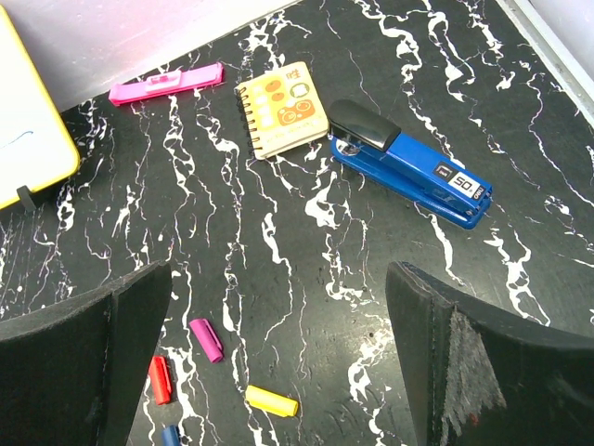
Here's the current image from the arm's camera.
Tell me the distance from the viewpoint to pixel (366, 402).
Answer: 27.2cm.
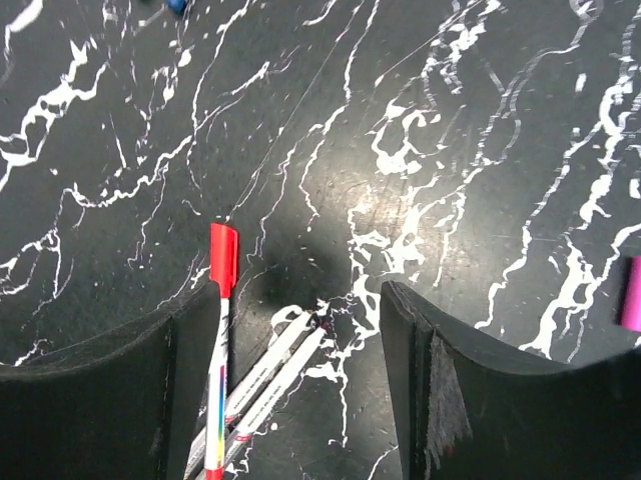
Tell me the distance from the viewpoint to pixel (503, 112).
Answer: 22.5cm.
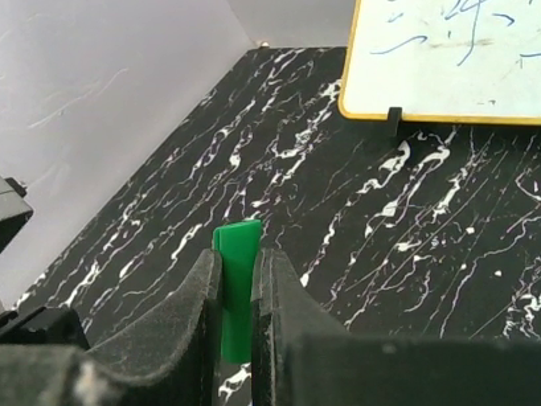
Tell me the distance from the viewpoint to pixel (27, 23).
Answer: 65.5cm.
